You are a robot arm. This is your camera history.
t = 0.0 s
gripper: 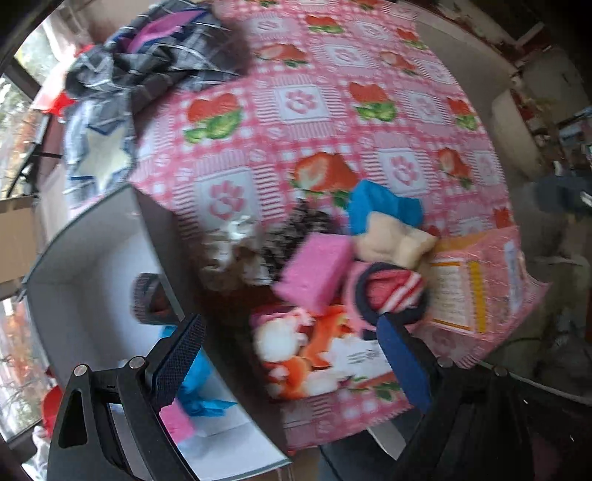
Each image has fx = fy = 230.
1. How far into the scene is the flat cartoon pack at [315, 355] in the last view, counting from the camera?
18.0 cm
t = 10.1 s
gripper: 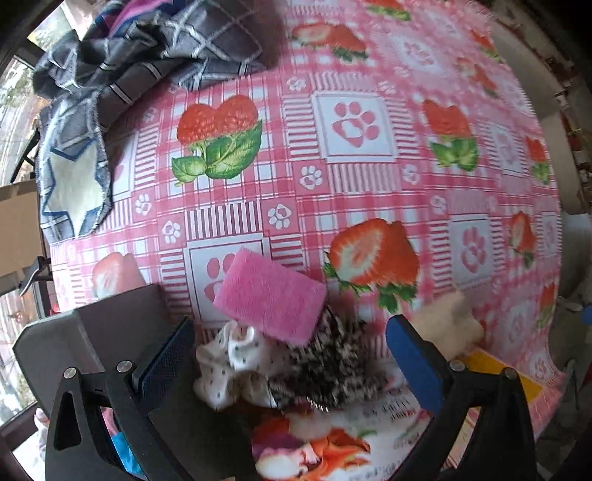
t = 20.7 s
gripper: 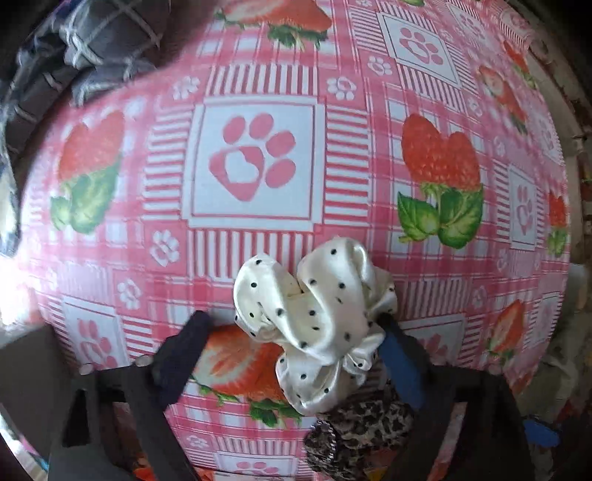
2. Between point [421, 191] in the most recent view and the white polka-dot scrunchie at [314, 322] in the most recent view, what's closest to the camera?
the white polka-dot scrunchie at [314, 322] in the most recent view
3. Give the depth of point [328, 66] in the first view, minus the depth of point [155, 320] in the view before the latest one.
12.8 cm
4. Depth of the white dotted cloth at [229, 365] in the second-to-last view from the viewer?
14.2 cm
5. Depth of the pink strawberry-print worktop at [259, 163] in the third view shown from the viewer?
10.7 cm
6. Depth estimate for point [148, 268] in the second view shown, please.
17.4 cm
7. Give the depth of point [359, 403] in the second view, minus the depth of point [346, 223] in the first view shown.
-9.0 cm
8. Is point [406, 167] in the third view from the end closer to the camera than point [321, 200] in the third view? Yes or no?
no
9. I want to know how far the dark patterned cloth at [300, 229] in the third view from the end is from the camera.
22.4 cm
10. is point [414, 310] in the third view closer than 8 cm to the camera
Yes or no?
no
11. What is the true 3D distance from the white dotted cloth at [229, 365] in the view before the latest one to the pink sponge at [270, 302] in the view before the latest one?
5.6 cm
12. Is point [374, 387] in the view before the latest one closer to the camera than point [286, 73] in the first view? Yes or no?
yes
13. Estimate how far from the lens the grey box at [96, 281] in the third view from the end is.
21.4 cm
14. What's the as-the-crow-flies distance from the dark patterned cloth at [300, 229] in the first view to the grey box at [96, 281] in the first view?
26.9 cm
